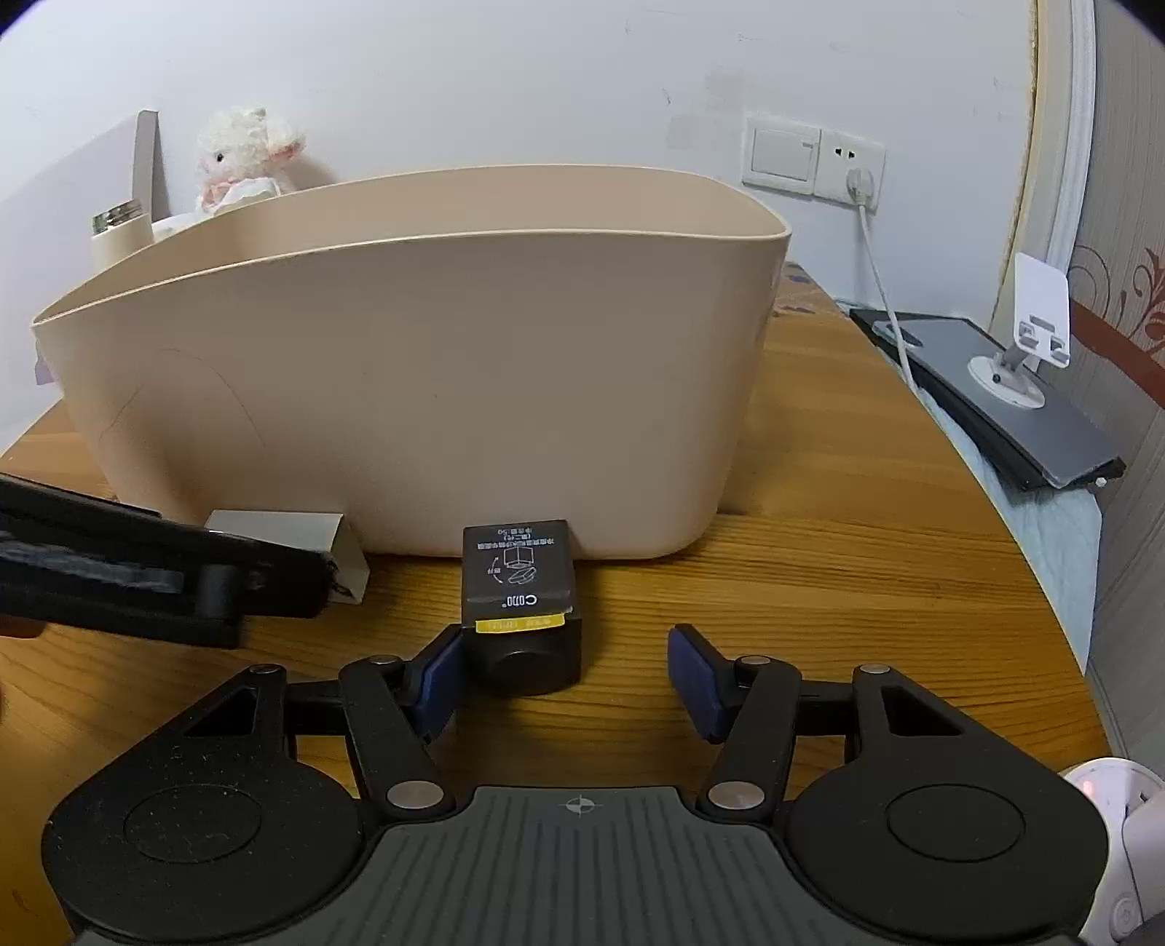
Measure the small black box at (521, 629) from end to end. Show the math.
Actual span ≈ 5.2 cm
Edges: (514, 523), (526, 694)
Span in the image = √((526 - 514)² + (694 - 523)²) = 171 px
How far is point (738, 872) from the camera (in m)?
0.04
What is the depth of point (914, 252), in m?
0.55
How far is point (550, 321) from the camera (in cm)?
12.4
